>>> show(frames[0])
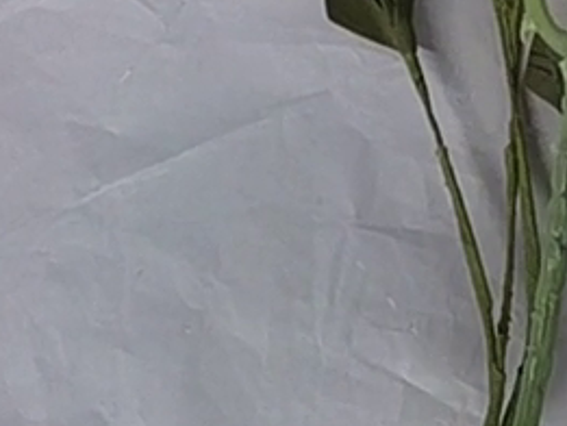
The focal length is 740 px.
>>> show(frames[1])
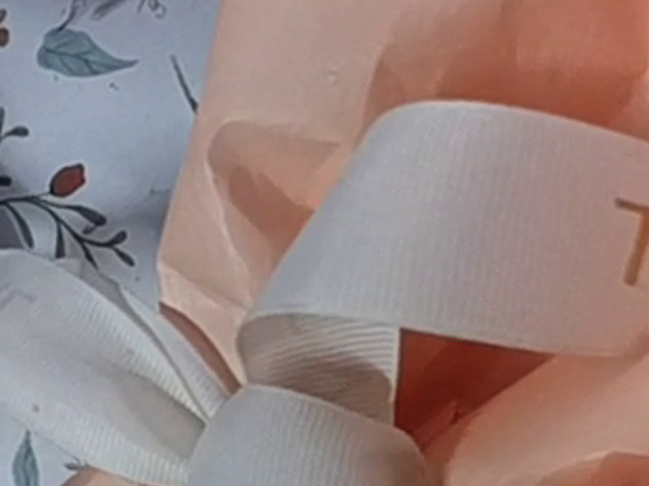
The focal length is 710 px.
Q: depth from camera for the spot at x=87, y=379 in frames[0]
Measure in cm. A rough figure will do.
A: 19 cm.
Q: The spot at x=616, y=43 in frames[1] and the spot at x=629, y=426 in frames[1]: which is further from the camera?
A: The spot at x=616, y=43 in frames[1].
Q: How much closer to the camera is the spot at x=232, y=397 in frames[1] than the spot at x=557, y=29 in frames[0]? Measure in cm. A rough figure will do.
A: 9 cm.
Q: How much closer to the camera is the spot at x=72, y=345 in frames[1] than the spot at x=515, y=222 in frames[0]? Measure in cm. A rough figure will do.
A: 7 cm.
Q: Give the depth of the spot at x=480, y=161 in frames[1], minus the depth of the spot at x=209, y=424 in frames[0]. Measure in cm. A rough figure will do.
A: -11 cm.
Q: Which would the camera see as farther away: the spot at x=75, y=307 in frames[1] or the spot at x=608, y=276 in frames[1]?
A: The spot at x=75, y=307 in frames[1].
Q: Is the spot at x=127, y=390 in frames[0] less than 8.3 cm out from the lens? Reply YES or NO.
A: NO.
